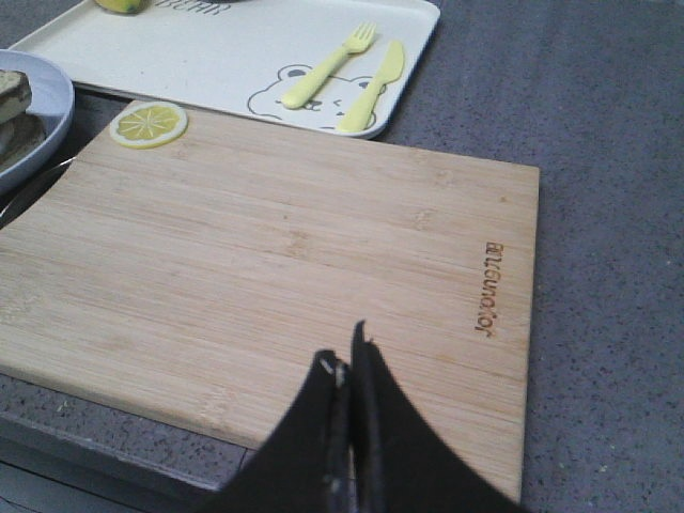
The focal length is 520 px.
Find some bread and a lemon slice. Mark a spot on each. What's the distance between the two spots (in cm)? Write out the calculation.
Bread: pixel (15, 90), depth ≈ 38.0 cm
Lemon slice: pixel (148, 125), depth ≈ 41.1 cm
Difference in the image plane ≈ 8.5 cm
Depth difference = 41.1 − 38.0 = 3.1 cm
Straight-line distance = √(difference in the image plane² + depth difference²) = √(8.5² + 3.1²) = 9.0 cm
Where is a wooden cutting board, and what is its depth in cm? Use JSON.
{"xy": [176, 280], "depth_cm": 31.1}
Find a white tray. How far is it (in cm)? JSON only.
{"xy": [227, 58], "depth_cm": 51.8}
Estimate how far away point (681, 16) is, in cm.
58.8
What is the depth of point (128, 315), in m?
0.294
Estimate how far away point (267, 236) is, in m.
0.335
